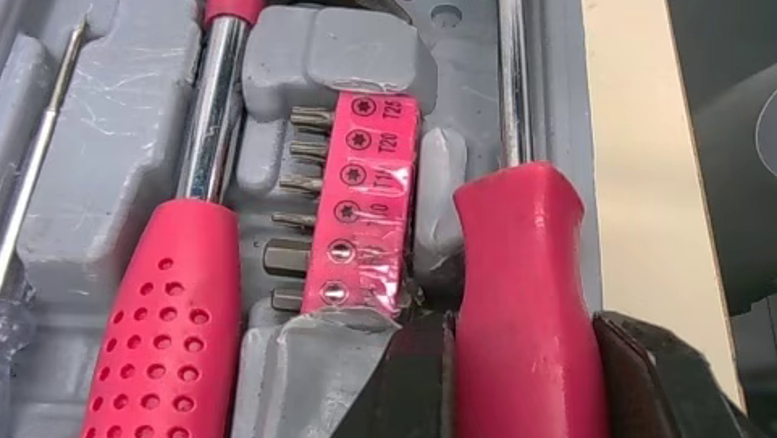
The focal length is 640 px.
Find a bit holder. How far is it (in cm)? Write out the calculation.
Position in the image: (354, 204)
Endpoints: (318, 200), (410, 207)
Size in the image = √((410 - 318)² + (207 - 200)²) = 92 px
True size ≈ 1.7 cm
Depth = focal length × true size / size in the image = 640 × 1.7 / 92 = 11.8 cm
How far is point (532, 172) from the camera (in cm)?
9.5
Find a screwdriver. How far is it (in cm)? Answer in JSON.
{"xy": [537, 252], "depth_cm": 8.9}
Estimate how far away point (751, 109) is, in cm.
26.3
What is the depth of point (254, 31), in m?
0.13
